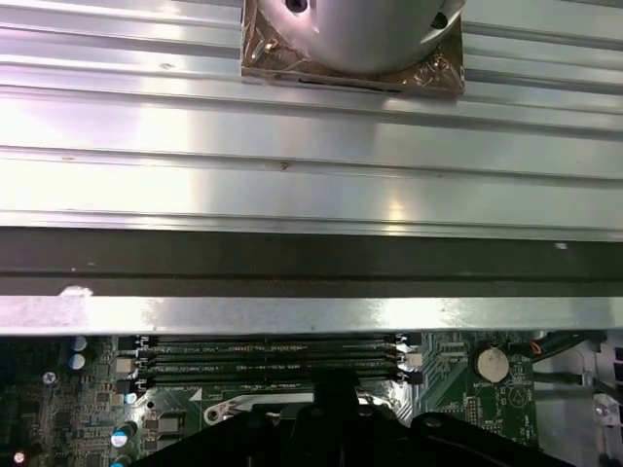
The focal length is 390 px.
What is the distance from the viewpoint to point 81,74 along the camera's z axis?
9.51 inches

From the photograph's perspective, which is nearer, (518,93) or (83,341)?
(83,341)

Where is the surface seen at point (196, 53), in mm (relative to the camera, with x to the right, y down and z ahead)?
(-77, -126, 258)

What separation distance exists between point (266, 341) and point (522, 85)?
0.274 m

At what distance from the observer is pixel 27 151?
0.228 meters

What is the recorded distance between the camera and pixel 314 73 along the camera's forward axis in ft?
0.860

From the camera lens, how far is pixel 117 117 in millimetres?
241

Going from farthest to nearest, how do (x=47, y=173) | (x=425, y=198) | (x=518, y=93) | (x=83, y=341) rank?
(x=518, y=93) > (x=425, y=198) > (x=47, y=173) > (x=83, y=341)

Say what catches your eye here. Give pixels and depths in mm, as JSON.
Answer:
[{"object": "coin battery", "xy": [491, 365], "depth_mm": 226}]

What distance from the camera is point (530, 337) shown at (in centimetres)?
23.4

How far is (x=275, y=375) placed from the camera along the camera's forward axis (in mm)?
213

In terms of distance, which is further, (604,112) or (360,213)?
(604,112)

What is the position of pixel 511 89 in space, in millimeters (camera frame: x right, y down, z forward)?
(156, -116, 296)

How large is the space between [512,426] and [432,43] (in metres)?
0.251

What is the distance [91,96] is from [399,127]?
205 mm

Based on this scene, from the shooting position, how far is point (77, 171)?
0.233m

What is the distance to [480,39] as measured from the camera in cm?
29.7

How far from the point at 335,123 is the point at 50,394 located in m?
0.233
